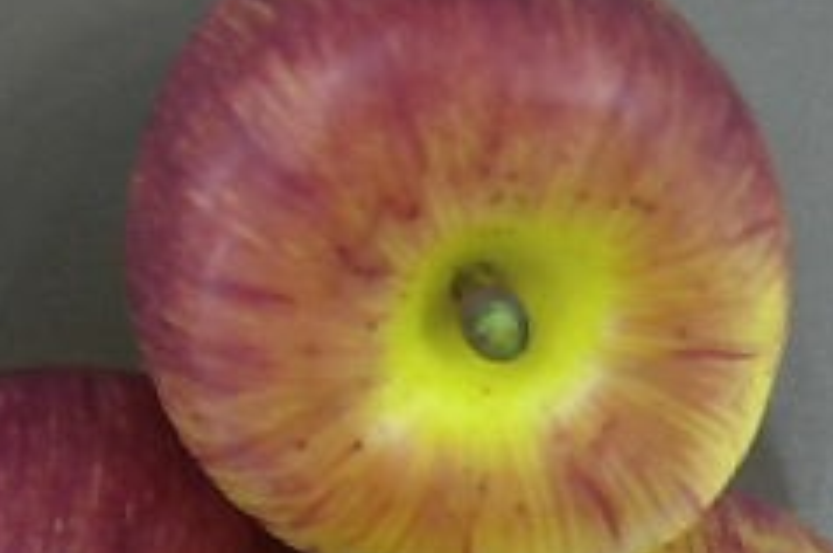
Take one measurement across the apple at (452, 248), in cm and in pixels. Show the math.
Actual span ≈ 6.4 cm
Edge pixels: (131, 202), (786, 296)
Span in the image = √((786 - 131)² + (296 - 202)²) = 662 px
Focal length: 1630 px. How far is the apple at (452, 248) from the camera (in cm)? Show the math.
Depth = focal length · actual span / span in the image = 1630 · 6.4 / 662 = 15.8 cm
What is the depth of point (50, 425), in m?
0.183
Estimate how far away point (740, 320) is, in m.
0.154
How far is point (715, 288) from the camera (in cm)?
15.3
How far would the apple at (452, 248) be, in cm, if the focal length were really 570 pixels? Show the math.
Depth = focal length · actual span / span in the image = 570 · 6.4 / 662 = 5.5 cm
